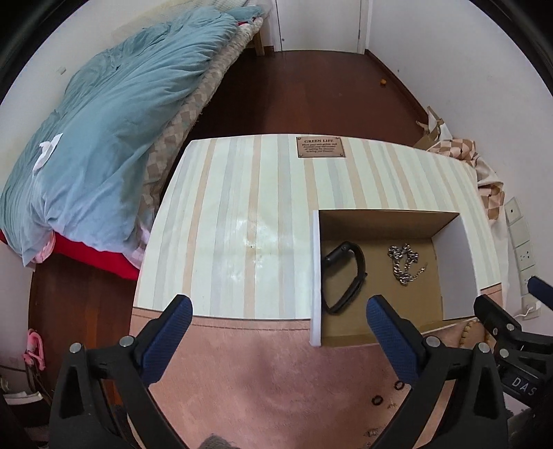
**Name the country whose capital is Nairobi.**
Nairobi is the capital of Kenya.

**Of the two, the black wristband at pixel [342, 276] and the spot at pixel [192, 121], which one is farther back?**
spot at pixel [192, 121]

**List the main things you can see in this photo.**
There is a bed with blue bedding, a striped mattress-like surface with a small label, an open box holding a black band and a beaded item, some small rings, wall sockets or switches, and black robot grippers.

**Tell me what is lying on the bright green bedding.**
The bedding is actually blue rather than bright green, and a small white item is lying on it.

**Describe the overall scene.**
The camera looks down into a room with a dark reddish-brown floor, pale walls and a bed along the left side. In the middle is a pale striped surface with an open box on it, and black robotic parts reach in from the lower edges.

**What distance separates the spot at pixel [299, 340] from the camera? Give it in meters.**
0.209

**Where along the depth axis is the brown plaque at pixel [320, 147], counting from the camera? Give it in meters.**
0.314

